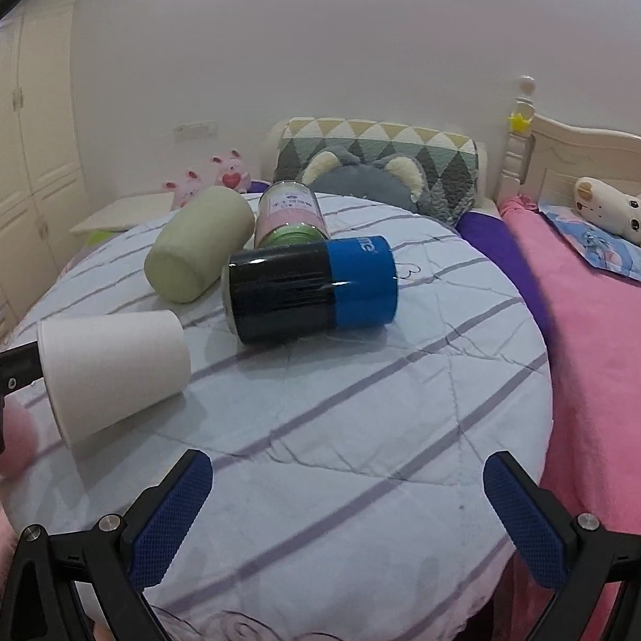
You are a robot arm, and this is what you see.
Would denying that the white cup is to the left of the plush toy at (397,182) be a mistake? yes
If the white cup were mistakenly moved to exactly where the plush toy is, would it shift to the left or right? right
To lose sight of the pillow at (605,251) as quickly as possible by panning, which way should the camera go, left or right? left
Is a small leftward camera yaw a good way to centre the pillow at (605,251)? no
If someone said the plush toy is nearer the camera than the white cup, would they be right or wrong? wrong
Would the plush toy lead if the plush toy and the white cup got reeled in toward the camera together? no
